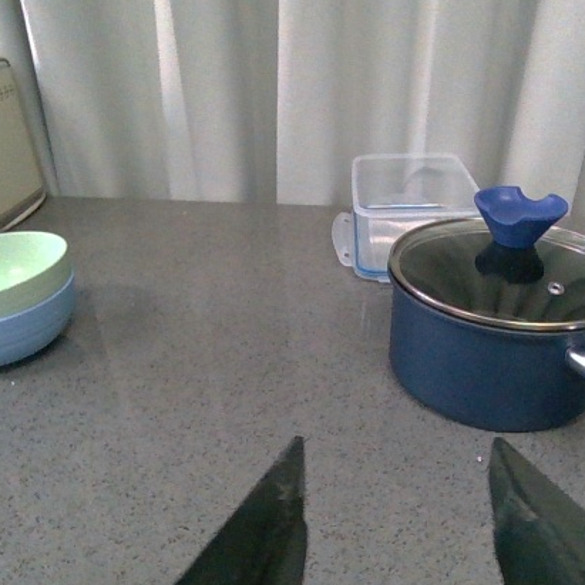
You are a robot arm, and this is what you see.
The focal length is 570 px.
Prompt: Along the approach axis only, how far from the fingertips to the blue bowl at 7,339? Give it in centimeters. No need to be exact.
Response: 27

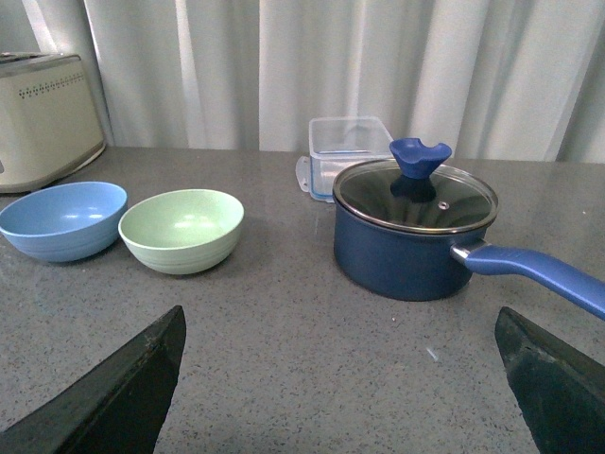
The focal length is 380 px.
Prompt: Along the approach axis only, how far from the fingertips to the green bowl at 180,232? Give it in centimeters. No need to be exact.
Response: 33

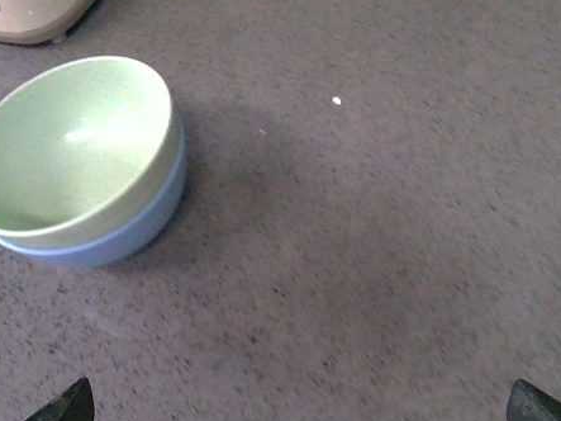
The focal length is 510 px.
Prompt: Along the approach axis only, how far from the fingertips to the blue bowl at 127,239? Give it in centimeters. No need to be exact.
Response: 18

